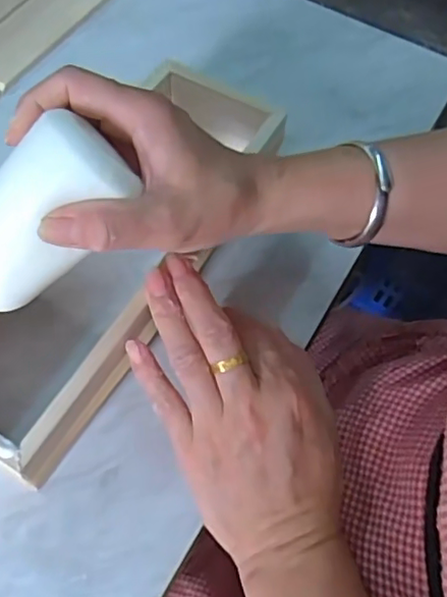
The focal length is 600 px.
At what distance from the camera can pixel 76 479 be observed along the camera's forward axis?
354 mm

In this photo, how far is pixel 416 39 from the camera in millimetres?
553

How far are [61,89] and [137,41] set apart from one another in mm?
276

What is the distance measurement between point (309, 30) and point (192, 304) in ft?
1.12

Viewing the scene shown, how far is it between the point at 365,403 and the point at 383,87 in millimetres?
275

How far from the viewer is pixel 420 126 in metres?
0.50

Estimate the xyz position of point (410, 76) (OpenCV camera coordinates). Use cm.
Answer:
(16.5, -20.0, 52.3)

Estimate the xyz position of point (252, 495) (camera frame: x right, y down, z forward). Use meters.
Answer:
(0.013, 0.098, 0.333)

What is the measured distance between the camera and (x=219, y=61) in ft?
1.68

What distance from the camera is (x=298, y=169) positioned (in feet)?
1.06

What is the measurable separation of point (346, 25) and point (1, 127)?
1.076 ft

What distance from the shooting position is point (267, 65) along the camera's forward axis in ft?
1.67

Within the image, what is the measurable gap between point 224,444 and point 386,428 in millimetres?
114

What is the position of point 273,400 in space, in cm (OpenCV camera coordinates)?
(2.4, 4.9, 32.6)

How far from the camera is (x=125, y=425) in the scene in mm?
367

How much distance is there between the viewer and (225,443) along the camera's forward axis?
0.33m

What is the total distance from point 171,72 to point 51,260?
0.690ft

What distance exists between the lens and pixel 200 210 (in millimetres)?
288
